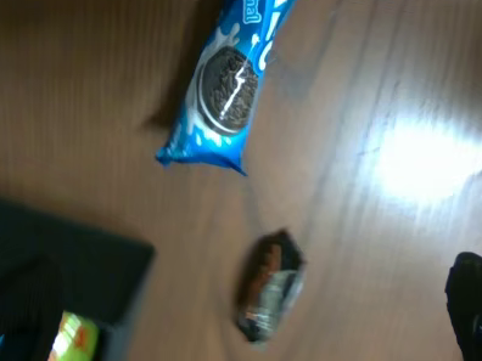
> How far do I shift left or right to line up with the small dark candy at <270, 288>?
1.0 centimeters to the right
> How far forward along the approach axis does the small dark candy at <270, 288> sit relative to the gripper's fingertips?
12.6 centimeters
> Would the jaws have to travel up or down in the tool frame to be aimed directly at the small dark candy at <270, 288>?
down
